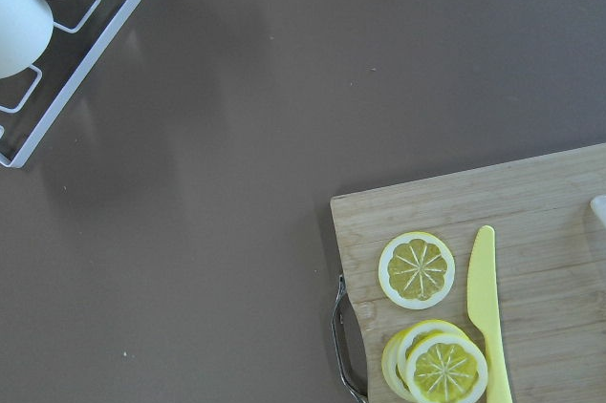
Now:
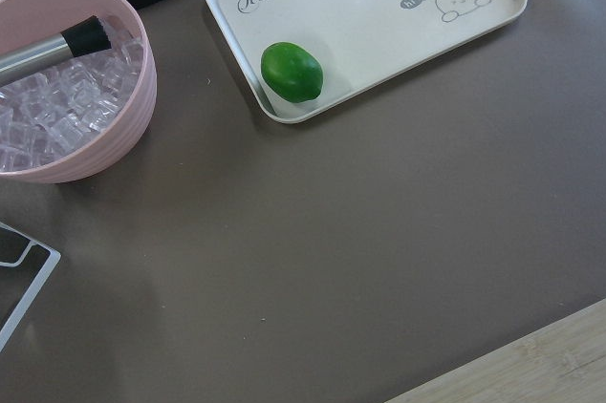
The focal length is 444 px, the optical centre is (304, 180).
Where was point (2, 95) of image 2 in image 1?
out of view
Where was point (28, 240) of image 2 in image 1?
out of view
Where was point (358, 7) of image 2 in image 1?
out of view
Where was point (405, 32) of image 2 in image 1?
out of view
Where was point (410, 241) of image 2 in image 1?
[548, 21]
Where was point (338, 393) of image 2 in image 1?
[435, 152]
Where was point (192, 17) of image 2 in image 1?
out of view
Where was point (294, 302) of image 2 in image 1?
[409, 59]
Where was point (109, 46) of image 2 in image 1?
out of view
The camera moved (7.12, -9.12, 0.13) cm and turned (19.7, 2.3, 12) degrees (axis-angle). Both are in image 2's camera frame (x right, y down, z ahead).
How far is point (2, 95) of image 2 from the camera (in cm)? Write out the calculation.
Match in image 1: out of view, so can't triangulate
Depth by eye ≈ 41.3 cm
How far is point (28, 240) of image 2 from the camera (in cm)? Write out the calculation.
Match in image 1: out of view, so can't triangulate
Depth by eye ≈ 42.2 cm
